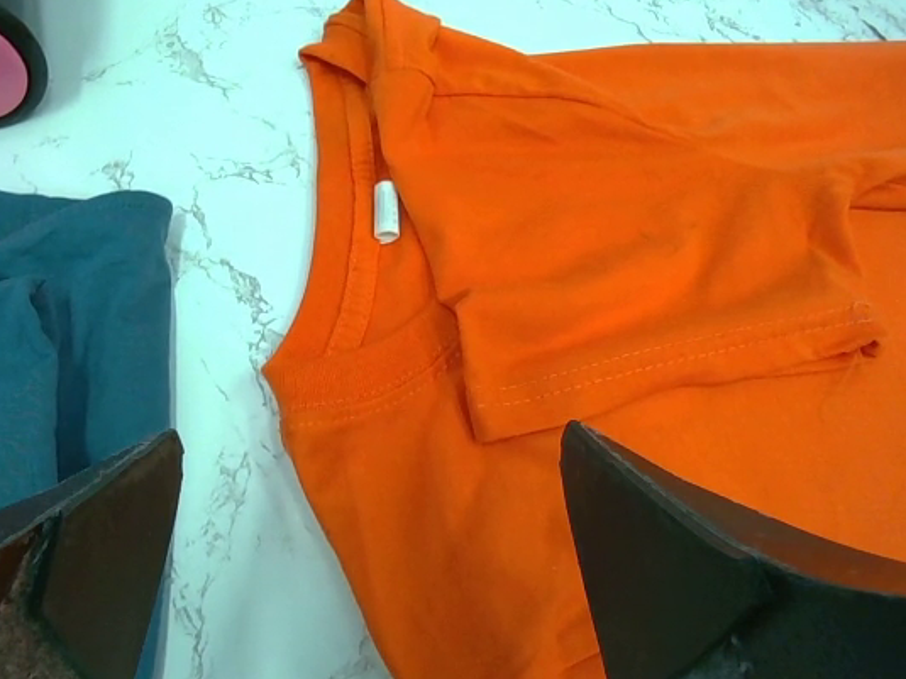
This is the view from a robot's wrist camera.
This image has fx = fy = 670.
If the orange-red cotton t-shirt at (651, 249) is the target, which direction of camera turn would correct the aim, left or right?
right
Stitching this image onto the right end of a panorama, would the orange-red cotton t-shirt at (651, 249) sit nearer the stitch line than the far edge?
no
